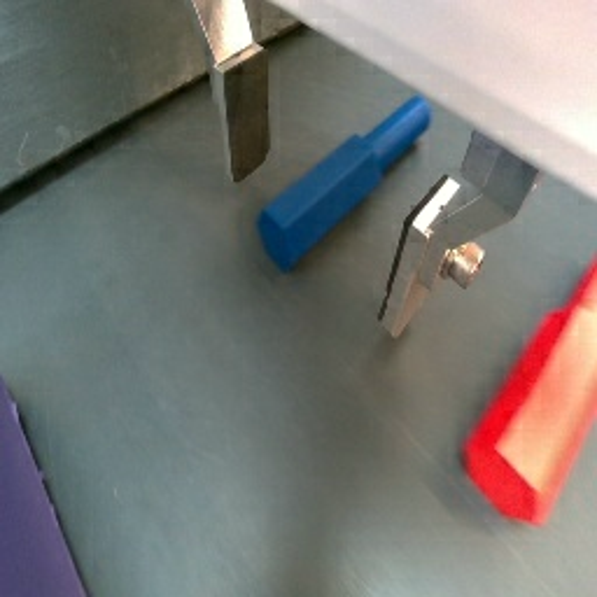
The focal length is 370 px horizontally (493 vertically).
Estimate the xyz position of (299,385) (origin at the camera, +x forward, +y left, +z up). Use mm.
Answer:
(130, -3, -23)

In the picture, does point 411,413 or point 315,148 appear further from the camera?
point 315,148

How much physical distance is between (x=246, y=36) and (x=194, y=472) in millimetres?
124

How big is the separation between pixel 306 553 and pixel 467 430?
0.062 meters

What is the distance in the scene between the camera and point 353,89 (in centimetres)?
21.6

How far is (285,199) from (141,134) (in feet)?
0.338

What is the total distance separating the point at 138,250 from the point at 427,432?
12.9 centimetres

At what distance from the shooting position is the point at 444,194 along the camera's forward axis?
107 millimetres

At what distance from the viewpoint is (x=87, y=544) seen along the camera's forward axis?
0.107m

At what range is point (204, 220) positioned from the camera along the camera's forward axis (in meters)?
0.168

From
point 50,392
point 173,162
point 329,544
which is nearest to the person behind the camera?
point 329,544

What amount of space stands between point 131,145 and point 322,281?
0.120 metres

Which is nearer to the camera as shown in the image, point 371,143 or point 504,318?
point 504,318

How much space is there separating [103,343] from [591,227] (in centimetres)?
21.3

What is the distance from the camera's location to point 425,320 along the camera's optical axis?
0.142 metres

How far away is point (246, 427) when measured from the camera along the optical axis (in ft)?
0.405

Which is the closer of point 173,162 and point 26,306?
point 26,306

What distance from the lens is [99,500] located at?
0.113 meters

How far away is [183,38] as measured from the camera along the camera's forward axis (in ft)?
0.666

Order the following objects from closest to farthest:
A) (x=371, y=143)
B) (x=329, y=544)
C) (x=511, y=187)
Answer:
(x=511, y=187) < (x=329, y=544) < (x=371, y=143)

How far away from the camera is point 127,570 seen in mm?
104

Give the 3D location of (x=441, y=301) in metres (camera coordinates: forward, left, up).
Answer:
(0.146, -0.061, 0.000)

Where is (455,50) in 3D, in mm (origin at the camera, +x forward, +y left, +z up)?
(63, -29, 33)
